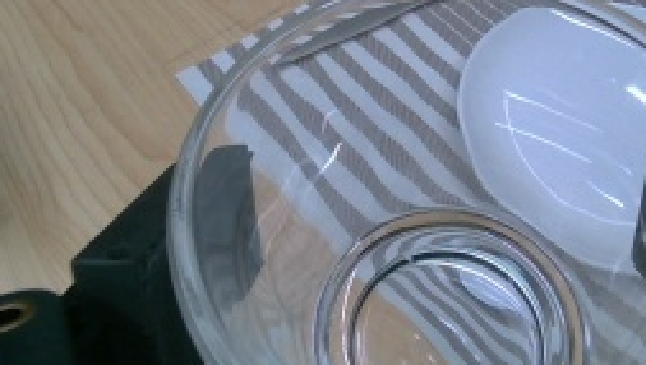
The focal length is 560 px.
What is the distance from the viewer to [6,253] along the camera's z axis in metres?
0.325

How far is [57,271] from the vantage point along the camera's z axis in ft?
1.041

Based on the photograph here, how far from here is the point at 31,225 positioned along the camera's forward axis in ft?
1.088

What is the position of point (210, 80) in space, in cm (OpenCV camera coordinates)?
(-7.2, -6.7, 36.9)

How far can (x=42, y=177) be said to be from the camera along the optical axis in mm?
347

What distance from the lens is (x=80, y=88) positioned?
0.376 metres

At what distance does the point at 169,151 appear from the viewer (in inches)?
13.63

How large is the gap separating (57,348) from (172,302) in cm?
1.6

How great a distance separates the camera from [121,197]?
334mm

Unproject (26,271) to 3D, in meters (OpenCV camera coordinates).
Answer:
(-0.154, 0.046, 0.319)

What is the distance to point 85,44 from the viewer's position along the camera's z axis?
39.4 cm

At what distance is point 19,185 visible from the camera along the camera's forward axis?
0.346 meters

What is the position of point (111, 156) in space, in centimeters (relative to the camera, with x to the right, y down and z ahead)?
(-12.4, -1.6, 34.8)
